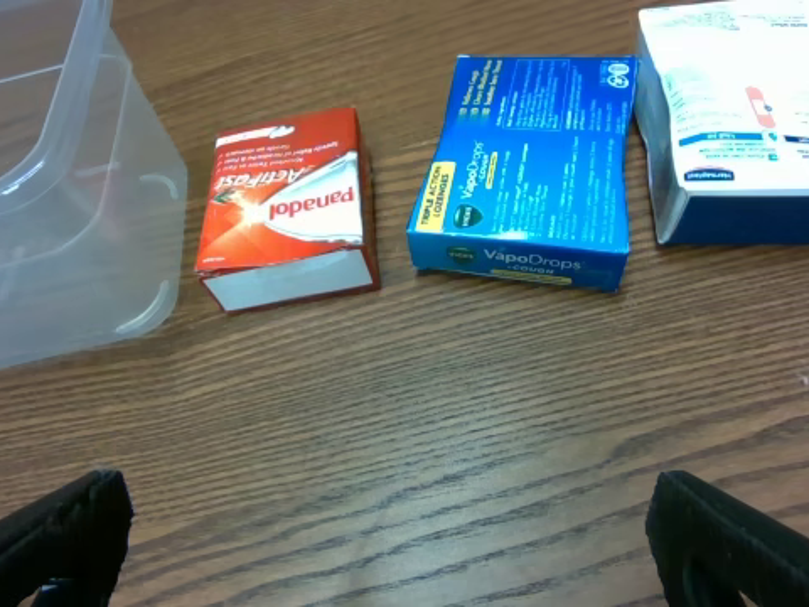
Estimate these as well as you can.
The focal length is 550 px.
the blue cardboard medicine box at column 518, row 213 lateral offset from the gripper axis (cm)	5.0 to the right
sideways and up-down TCP shift to the red box at column 287, row 250 (cm)	3.8 to the left, then 0.0 up
gripper advance to level with the red box at column 287, row 250 (cm)	13.2
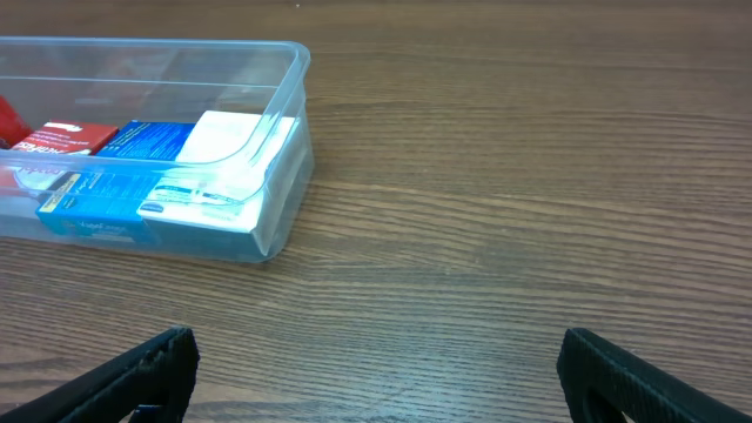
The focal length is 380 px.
the blue cardboard medicine box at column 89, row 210 lateral offset from the gripper axis (cm)	18.9 to the left
gripper advance to level with the blue cardboard medicine box (cm)	15.5
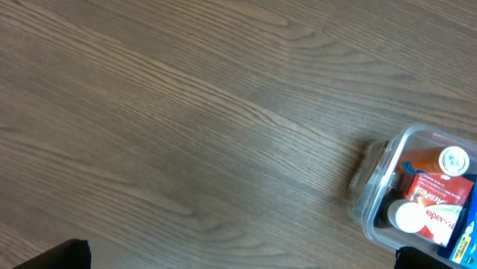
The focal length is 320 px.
the white cap at column 408, row 216 lateral offset from the gripper axis (cm)	16.1 to the right
gripper advance to level with the white cap at column 408, row 216 (cm)	17.4
